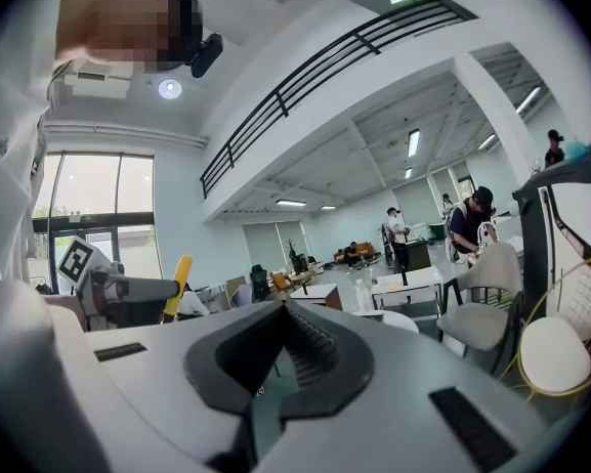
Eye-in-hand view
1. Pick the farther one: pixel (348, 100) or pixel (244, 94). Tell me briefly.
Pixel (244, 94) is farther.
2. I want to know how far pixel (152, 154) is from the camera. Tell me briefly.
The camera is 2.90 meters from pixel (152, 154).
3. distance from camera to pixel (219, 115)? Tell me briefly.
3.05 meters, roughly.
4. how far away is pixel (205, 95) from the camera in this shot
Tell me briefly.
Depth: 2.47 meters.
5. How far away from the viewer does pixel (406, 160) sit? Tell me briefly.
Looks like 3.64 meters.
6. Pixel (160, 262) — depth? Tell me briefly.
It's about 2.81 meters away.
